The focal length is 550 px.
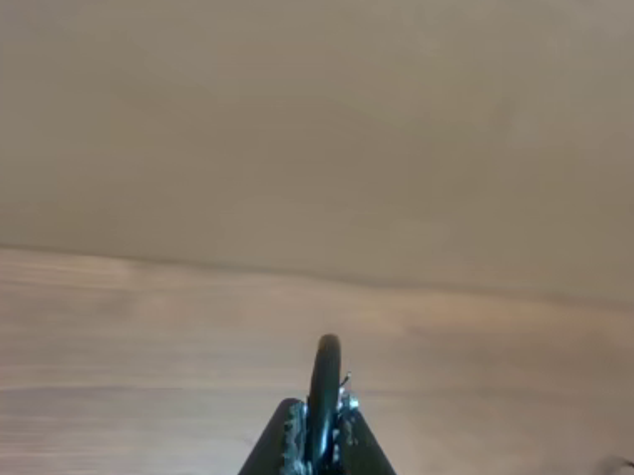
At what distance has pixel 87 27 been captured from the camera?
45.2cm

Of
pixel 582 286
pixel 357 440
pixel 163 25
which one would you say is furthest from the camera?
pixel 582 286

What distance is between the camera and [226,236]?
65.5 cm

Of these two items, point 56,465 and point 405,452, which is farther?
point 405,452

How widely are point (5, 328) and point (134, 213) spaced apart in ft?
0.567

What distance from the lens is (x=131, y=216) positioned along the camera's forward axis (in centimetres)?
61.1

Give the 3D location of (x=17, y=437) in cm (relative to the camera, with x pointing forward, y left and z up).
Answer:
(48.8, 26.8, -17.9)

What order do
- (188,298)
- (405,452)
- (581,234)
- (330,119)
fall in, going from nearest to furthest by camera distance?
1. (330,119)
2. (405,452)
3. (188,298)
4. (581,234)

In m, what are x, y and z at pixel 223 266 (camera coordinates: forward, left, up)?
(0.695, 0.119, -0.037)

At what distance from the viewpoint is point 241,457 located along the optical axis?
1.771 feet

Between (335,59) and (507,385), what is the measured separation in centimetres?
48.0

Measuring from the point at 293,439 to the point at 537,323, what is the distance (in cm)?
82.1

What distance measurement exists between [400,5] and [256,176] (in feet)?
0.750

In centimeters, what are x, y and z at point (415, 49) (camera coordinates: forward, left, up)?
(51.0, -9.3, 17.8)

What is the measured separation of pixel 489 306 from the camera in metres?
0.804

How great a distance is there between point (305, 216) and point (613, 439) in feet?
1.652

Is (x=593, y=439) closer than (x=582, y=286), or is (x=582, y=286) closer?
(x=593, y=439)

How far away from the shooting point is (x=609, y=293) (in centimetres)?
88.4

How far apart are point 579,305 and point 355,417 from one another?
905 millimetres

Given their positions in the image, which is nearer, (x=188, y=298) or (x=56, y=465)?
(x=56, y=465)

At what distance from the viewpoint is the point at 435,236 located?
71.2 centimetres

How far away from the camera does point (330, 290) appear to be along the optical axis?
72.8cm

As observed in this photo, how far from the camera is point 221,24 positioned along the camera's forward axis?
466 millimetres
